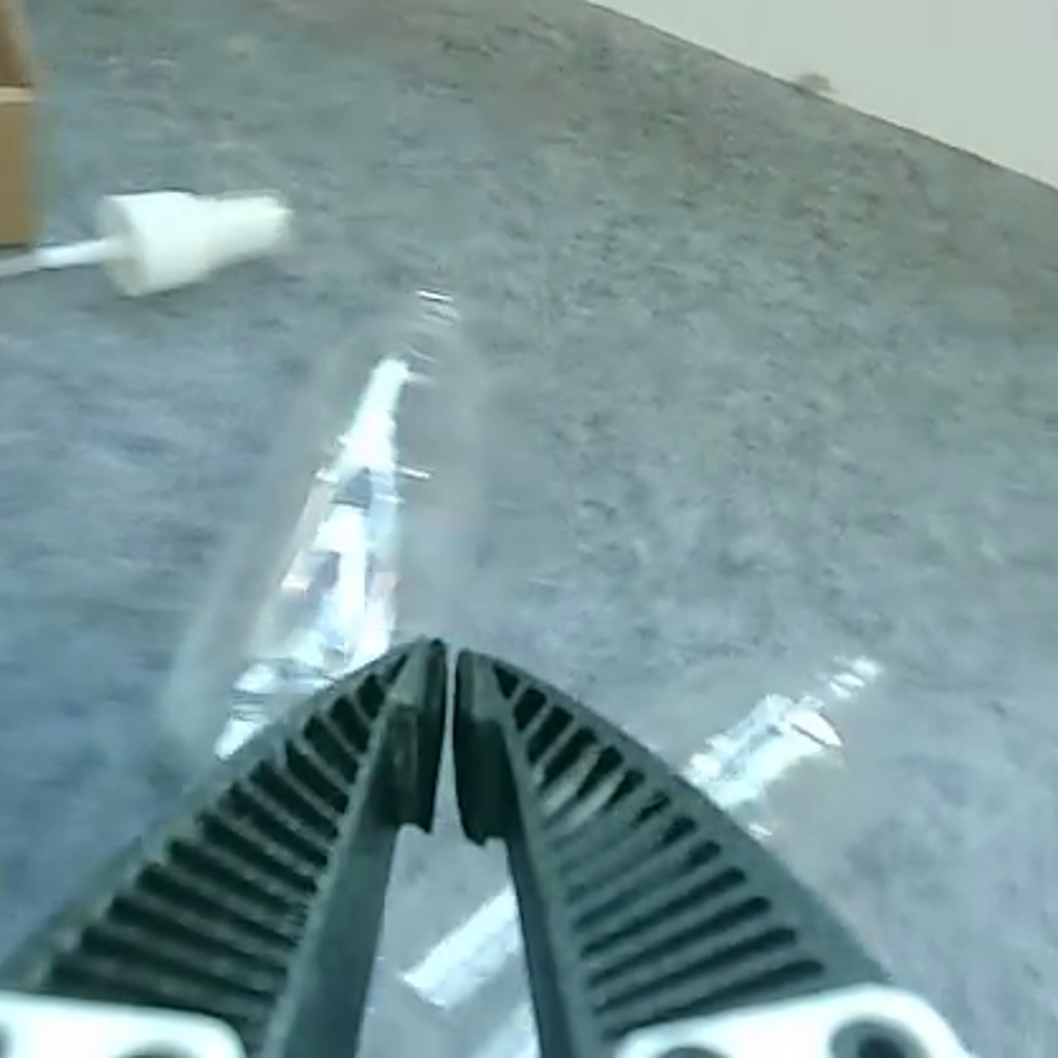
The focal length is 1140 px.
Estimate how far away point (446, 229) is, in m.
0.317
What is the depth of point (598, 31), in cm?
41.3
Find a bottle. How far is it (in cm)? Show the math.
Position in the image: (350, 570)
Opposite edges: (268, 505), (453, 594)
Apparent size = √((453 - 268)² + (594 - 505)²) = 205 px
Actual size ≈ 4.3 cm
Distance from the camera = focal length × actual size / apparent size = 1140 × 4.3 / 205 = 23.9 cm
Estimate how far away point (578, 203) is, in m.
0.343
